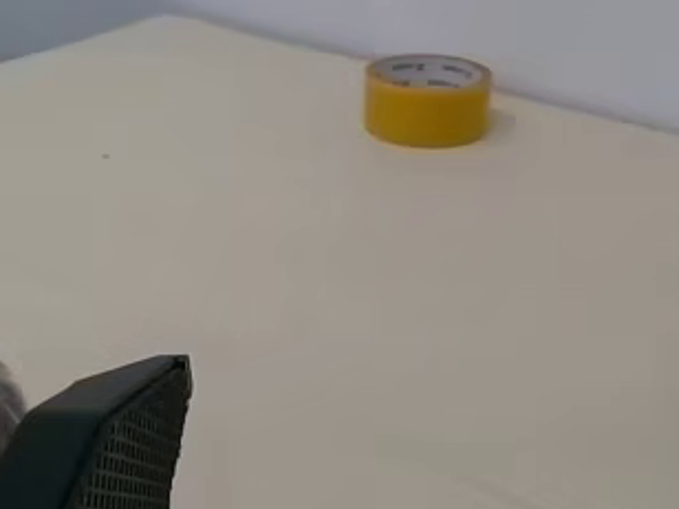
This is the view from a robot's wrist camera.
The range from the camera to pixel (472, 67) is 0.596m.
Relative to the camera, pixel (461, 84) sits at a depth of 0.575m.
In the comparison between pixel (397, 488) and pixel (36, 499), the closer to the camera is pixel (36, 499).
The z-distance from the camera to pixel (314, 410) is 0.334m.
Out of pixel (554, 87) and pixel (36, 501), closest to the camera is pixel (36, 501).
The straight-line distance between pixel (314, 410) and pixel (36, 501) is 0.272m.
